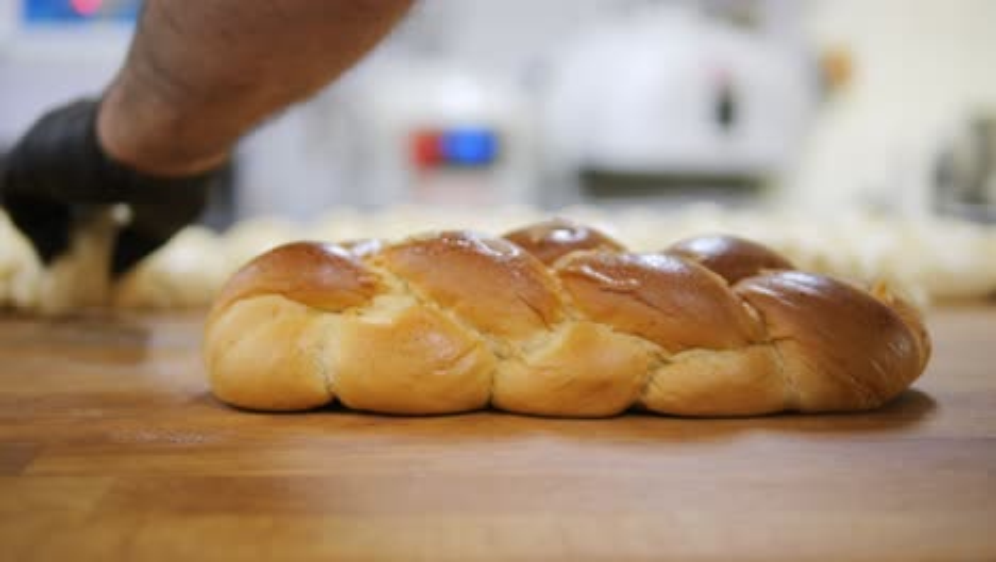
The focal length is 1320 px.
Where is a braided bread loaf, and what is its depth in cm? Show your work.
Position in the image: (556, 331)
Opposite edges: (211, 324), (926, 337)
Span in the image = √((926 - 211)² + (337 - 324)²) = 715 px
Physical span ≈ 29.0 cm
Distance = focal length · physical span / span in the image = 1320 · 29.0 / 715 = 53.5 cm
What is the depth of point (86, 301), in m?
0.746
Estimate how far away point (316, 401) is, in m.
0.538
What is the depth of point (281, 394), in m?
0.535
